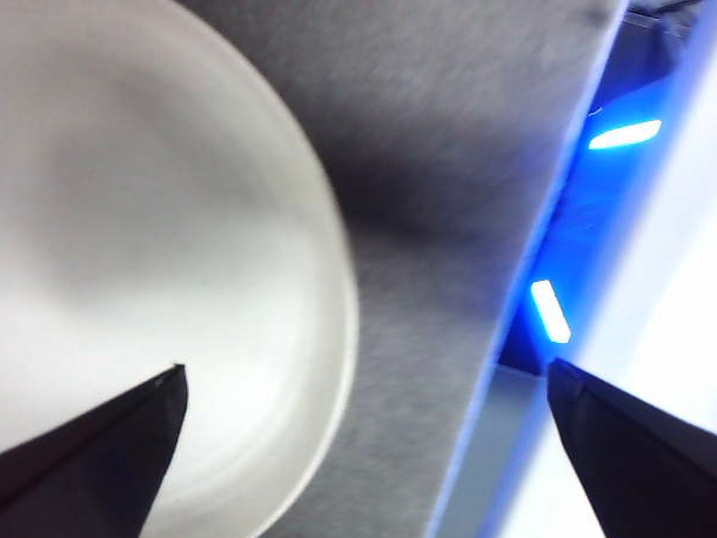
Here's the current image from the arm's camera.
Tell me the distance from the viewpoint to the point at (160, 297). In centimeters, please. 18.1cm.
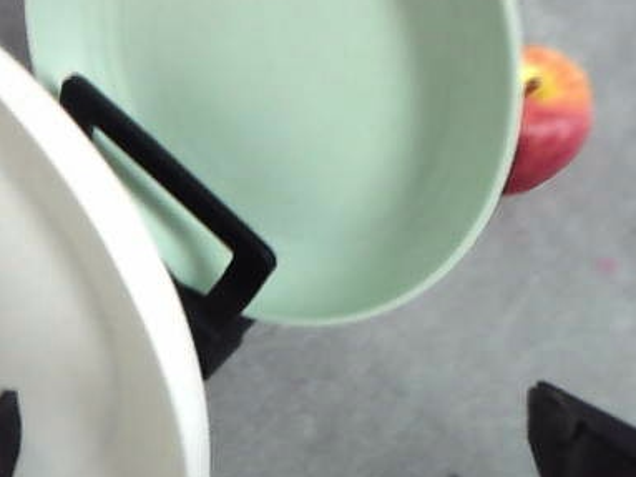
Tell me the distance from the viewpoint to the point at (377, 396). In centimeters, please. 34.9cm.
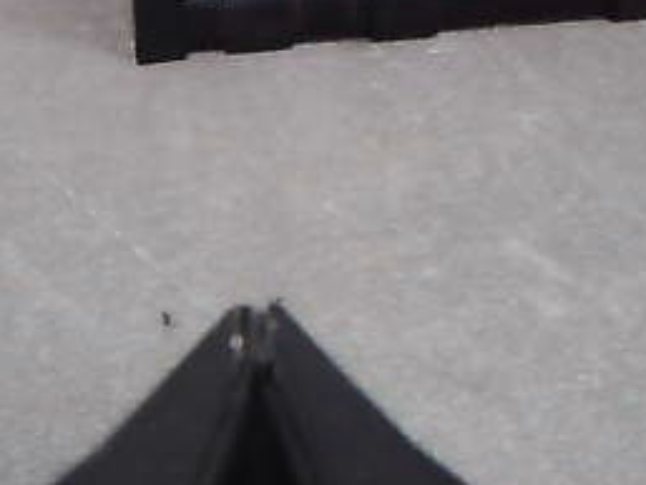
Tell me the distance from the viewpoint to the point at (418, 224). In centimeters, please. 30.9cm.
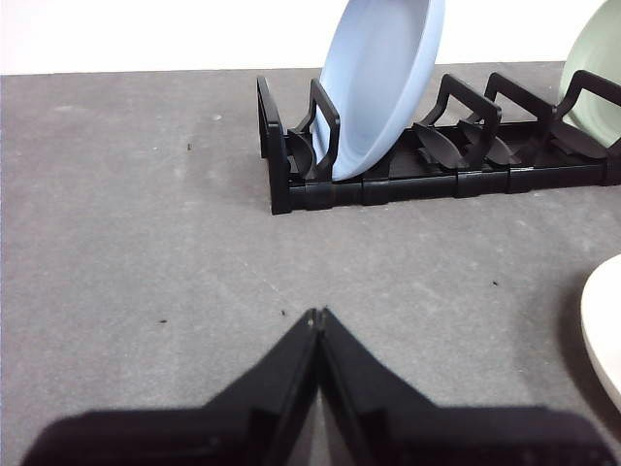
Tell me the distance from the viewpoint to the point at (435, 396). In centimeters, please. 23.2cm.
